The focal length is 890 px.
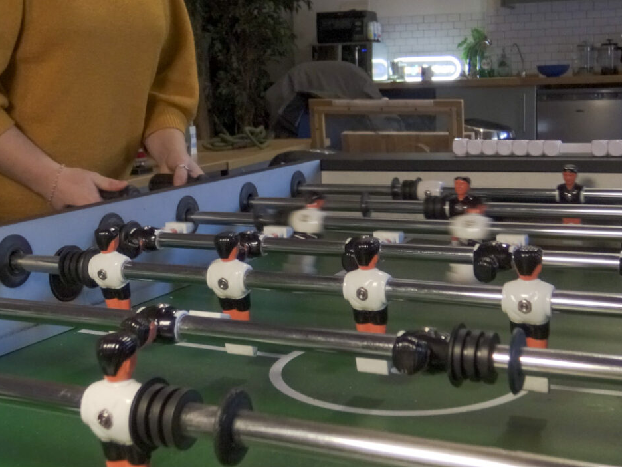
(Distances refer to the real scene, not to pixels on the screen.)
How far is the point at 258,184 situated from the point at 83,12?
0.44 m

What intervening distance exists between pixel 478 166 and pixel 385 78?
5630 millimetres

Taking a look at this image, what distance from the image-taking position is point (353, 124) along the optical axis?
410cm

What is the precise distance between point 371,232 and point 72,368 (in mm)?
532

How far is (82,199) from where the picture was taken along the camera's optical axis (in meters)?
1.42

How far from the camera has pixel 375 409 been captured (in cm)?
81

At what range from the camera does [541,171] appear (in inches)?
69.7

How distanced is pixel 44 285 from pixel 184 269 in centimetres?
23

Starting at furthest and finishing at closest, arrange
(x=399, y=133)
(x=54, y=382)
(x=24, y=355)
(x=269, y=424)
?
(x=399, y=133), (x=24, y=355), (x=54, y=382), (x=269, y=424)

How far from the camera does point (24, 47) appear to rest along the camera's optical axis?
59.8 inches

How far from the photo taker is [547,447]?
2.36ft

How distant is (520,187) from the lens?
178 cm

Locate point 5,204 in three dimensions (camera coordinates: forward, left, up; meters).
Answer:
(1.57, 0.55, 0.05)

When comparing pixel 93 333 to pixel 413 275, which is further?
pixel 413 275

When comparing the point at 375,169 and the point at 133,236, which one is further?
the point at 375,169

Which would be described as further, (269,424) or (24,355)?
(24,355)

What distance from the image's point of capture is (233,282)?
940 mm

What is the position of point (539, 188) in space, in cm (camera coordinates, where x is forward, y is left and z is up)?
(170, -43, 9)

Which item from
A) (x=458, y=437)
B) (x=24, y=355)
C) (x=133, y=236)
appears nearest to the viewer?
(x=458, y=437)

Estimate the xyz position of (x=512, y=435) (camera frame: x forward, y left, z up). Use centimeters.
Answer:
(74, -17, -17)

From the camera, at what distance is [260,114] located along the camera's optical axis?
699cm

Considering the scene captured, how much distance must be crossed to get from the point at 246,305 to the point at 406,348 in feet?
1.23

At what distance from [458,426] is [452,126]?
300cm
